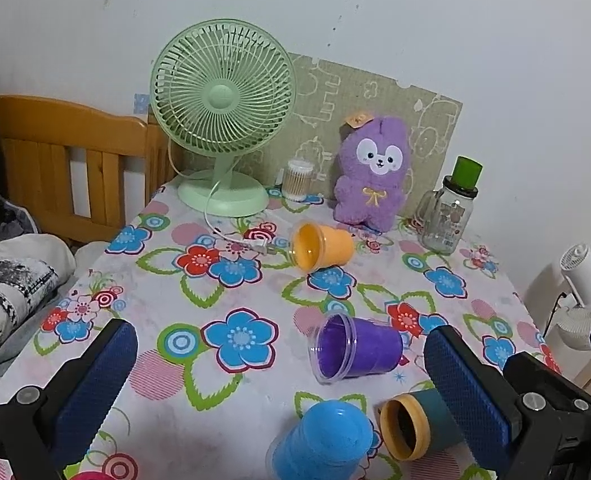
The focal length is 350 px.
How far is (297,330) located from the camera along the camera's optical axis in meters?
0.404

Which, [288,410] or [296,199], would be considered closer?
[288,410]

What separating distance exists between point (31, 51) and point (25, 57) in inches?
1.18

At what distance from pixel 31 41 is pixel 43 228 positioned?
0.518 meters

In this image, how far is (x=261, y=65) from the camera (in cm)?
44.0

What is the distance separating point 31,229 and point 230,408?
0.825m

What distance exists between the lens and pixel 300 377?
1.141 ft

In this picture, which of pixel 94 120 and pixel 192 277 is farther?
pixel 94 120

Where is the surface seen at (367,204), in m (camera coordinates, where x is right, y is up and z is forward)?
(0.135, 0.065, 0.639)

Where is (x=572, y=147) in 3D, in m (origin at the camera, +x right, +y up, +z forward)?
(0.715, 0.223, 0.653)

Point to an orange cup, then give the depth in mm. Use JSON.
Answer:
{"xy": [323, 245], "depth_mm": 468}

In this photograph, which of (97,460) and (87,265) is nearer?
(97,460)

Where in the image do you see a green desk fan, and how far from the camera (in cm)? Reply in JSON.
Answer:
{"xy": [223, 112], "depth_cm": 46.1}

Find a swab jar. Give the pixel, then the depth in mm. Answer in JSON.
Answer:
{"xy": [298, 180], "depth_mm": 689}

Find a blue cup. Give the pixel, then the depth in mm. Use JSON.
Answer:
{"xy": [320, 447], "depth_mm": 203}

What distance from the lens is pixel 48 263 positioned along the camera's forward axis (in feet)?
1.762

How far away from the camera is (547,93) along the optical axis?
1.959 ft

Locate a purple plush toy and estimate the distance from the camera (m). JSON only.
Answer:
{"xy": [374, 174], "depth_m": 0.623}

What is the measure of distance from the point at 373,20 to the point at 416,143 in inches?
10.72

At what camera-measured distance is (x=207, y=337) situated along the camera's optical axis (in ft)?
1.197

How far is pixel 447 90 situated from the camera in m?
0.623

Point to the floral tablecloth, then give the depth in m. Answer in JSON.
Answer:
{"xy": [185, 461], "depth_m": 0.238}

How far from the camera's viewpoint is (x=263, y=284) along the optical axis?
0.465 meters
